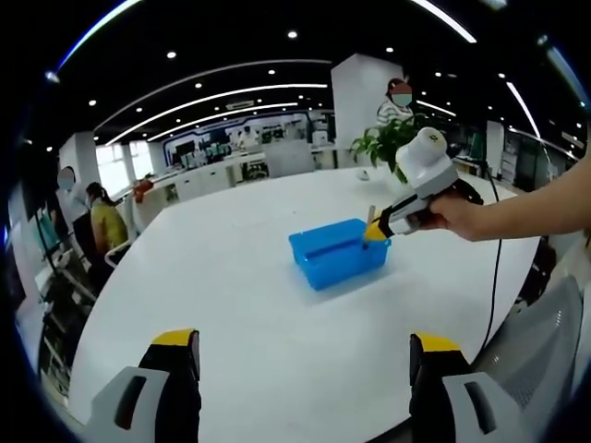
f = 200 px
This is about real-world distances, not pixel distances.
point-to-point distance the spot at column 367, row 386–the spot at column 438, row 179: 10 inches
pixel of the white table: column 231, row 305
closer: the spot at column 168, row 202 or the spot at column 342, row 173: The spot at column 342, row 173
